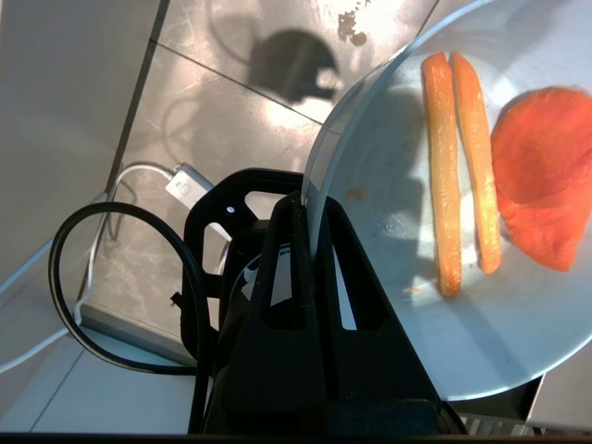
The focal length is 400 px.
- true distance the spot at pixel [411, 21] to the spot at pixel [86, 412]: 0.859m
- estimated depth of the spot at pixel [19, 393]: 0.656m
- farther from lens, the spot at pixel [18, 283] or the spot at pixel [411, 21]: the spot at pixel [411, 21]
- the spot at pixel [357, 24] depth value: 0.629m
- distance from camera to the spot at pixel [2, 397]: 0.584m
